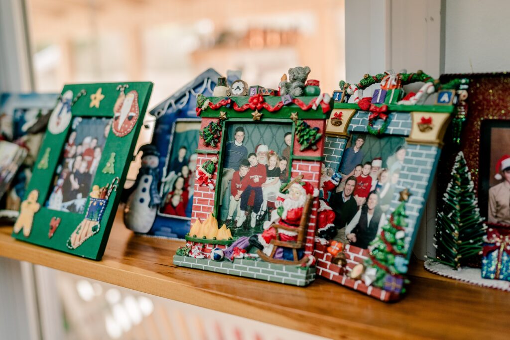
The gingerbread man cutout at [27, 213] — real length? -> 5.0 cm
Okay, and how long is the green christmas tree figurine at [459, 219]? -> 10.2 cm
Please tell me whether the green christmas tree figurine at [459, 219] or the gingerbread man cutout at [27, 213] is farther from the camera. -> the gingerbread man cutout
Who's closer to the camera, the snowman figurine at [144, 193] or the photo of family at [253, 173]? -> the photo of family
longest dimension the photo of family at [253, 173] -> 10.3 cm
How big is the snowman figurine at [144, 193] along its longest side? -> 9.8 cm
